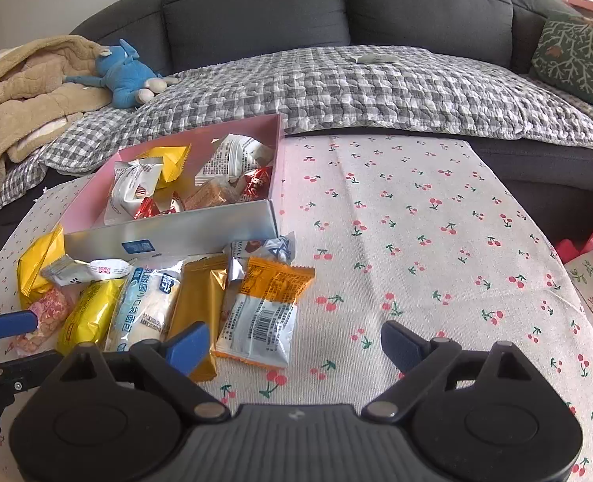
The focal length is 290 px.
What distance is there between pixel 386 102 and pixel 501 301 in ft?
1.00

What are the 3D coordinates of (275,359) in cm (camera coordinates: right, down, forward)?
(-1.3, 6.9, 16.2)

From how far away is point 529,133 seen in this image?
1.108 ft

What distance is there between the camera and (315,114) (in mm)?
371

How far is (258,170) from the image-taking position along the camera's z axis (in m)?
0.25

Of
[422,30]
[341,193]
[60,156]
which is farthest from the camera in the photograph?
[422,30]

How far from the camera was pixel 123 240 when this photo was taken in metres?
0.23

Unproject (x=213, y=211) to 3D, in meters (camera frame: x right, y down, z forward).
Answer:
(-0.061, -0.022, 0.209)

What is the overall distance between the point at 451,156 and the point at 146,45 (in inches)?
37.94

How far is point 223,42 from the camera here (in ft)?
2.33

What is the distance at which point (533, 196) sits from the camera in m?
0.43

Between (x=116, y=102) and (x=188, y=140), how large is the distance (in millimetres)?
468

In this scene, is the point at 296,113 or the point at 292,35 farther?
the point at 292,35

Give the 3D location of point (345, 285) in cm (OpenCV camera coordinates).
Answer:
(3.4, 3.1, 20.1)

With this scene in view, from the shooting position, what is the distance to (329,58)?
527 millimetres

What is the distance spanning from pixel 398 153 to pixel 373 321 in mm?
234

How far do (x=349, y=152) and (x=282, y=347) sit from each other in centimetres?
25.7

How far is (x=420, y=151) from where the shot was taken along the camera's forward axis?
33.7 centimetres

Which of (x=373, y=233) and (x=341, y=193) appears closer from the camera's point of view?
(x=373, y=233)

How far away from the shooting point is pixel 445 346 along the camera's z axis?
0.08 m

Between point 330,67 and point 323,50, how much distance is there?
0.999ft

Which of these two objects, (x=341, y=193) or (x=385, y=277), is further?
(x=341, y=193)

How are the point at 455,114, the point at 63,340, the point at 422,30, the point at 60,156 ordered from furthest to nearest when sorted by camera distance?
the point at 422,30
the point at 60,156
the point at 455,114
the point at 63,340
